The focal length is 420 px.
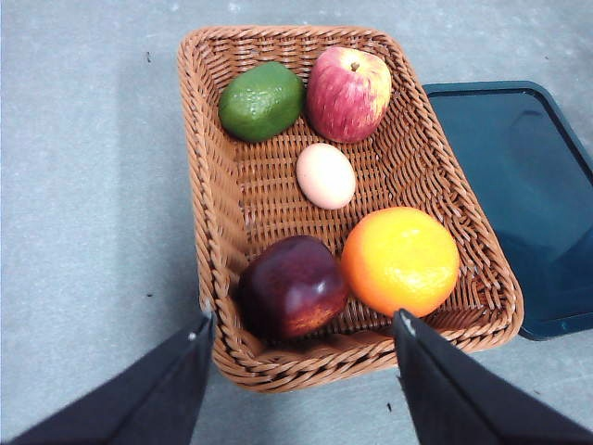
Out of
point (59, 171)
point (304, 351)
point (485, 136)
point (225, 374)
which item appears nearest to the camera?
point (225, 374)

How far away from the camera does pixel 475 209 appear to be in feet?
0.981

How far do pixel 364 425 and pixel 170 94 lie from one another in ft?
1.086

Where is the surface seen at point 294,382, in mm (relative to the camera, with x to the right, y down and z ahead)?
(-7, 84, 220)

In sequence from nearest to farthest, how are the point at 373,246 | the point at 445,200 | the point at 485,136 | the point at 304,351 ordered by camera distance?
the point at 304,351, the point at 373,246, the point at 445,200, the point at 485,136

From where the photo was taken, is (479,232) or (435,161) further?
(435,161)

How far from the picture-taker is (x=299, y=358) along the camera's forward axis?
230 mm

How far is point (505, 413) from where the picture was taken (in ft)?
0.247

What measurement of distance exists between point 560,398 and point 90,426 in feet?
1.100

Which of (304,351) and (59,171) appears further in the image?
(59,171)

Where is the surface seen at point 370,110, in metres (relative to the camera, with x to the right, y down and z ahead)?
(0.050, -0.090, 0.339)

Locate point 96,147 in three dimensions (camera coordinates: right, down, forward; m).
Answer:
(-0.180, -0.063, 0.360)

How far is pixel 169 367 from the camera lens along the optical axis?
0.092 meters

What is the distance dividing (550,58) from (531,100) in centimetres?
10.3

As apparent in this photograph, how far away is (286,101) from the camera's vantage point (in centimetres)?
34.3

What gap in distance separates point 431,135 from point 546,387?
206mm

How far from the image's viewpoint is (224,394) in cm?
27.5

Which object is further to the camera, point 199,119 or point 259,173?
point 259,173

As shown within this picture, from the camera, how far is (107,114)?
380mm

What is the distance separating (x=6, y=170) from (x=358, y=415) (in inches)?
12.87

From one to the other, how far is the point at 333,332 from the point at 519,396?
22.5cm

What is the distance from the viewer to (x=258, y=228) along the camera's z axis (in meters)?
0.326

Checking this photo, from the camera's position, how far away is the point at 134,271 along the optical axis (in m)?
0.308
